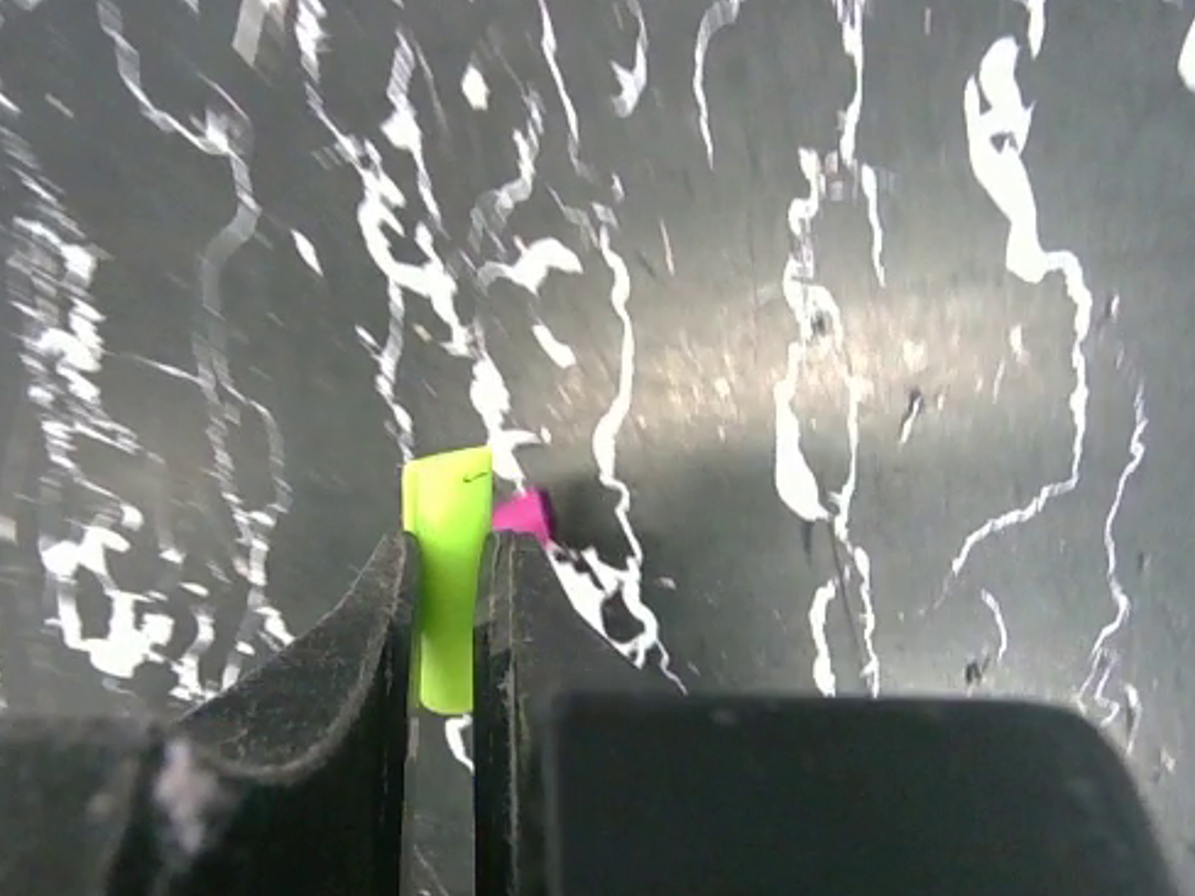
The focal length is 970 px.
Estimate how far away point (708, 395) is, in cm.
22.8
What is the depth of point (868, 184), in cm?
22.1
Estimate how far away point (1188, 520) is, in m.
0.207
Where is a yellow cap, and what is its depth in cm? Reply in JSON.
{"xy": [442, 503], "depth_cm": 14.0}
